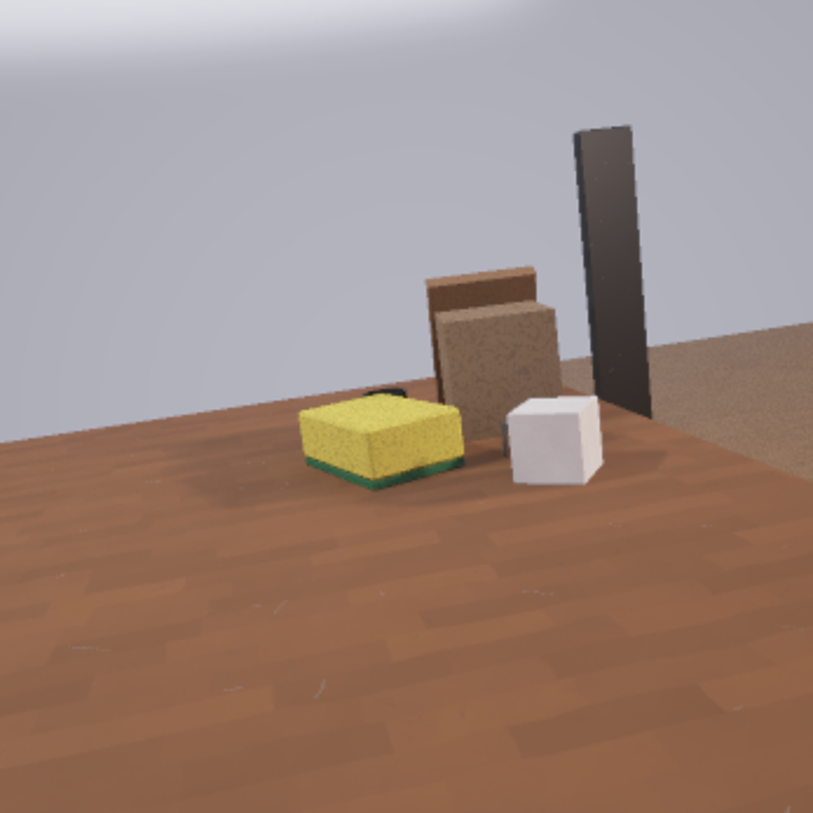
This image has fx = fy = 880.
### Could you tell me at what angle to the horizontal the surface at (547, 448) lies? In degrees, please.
90

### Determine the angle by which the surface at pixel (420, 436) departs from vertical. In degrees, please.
0

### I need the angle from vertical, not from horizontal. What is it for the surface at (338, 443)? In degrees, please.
0

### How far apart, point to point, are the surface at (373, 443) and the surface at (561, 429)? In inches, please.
4.4

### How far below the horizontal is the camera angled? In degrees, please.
11

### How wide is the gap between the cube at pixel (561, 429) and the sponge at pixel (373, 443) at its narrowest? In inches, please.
1.8

